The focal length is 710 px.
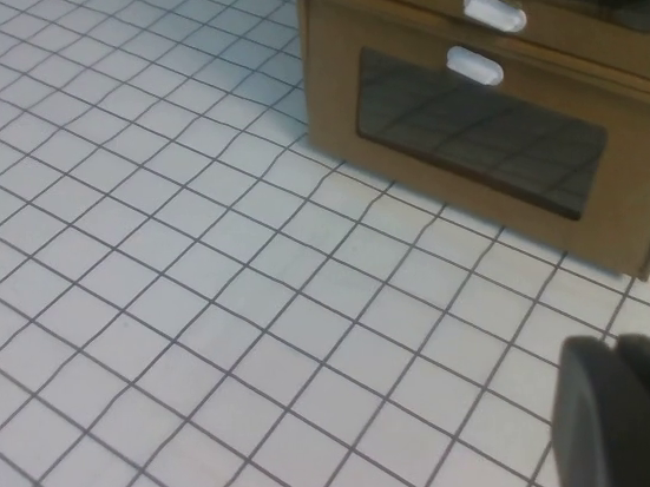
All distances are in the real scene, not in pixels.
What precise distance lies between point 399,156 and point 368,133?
3.1 centimetres

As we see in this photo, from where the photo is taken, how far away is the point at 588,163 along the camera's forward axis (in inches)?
17.93

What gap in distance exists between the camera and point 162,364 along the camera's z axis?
18.68 inches

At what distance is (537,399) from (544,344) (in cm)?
4.2

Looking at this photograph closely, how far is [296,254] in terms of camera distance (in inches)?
21.02

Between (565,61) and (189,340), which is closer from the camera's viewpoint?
(565,61)

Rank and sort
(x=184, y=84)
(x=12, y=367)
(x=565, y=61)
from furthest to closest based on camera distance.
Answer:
(x=184, y=84) → (x=12, y=367) → (x=565, y=61)

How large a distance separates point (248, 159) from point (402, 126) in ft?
0.483

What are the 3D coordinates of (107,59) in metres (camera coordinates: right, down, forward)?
(-0.219, -0.187, 0.732)

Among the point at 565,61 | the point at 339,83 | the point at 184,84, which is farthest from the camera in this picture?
the point at 184,84

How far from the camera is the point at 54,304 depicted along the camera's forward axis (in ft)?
1.694

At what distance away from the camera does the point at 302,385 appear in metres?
0.456

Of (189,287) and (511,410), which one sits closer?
(511,410)

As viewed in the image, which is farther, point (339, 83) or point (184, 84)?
point (184, 84)

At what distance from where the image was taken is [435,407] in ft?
1.442

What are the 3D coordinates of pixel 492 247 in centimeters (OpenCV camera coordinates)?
(12.4, 0.3, 52.5)

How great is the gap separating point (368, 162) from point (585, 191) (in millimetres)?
177

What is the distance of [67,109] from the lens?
67.9cm

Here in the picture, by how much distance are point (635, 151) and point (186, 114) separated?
1.294 feet

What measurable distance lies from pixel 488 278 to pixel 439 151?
0.332 ft

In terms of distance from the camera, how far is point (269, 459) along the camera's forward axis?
423 mm

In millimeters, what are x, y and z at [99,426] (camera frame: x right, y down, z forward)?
(-140, 114, 447)

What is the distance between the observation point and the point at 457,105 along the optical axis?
0.491m
